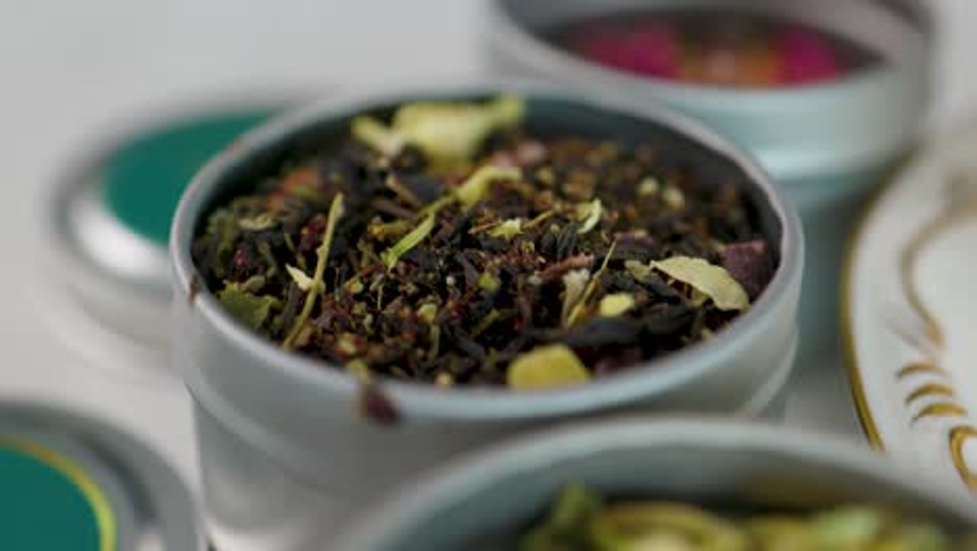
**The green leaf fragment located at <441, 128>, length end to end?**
0.8 in

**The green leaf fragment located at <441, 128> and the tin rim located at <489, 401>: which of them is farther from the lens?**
the green leaf fragment

